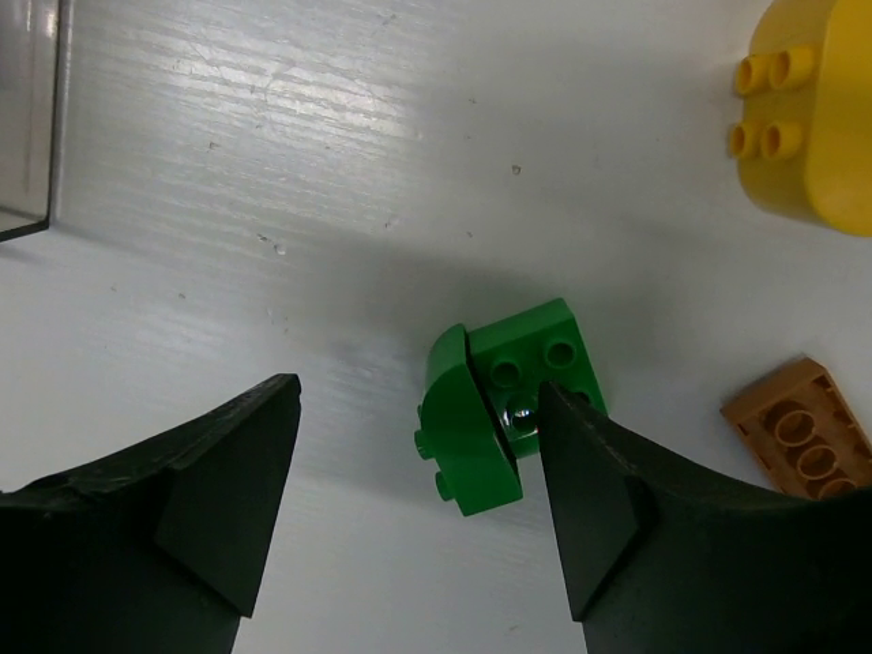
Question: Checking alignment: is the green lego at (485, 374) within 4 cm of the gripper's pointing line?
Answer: yes

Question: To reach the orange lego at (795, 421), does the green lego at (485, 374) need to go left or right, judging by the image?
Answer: right

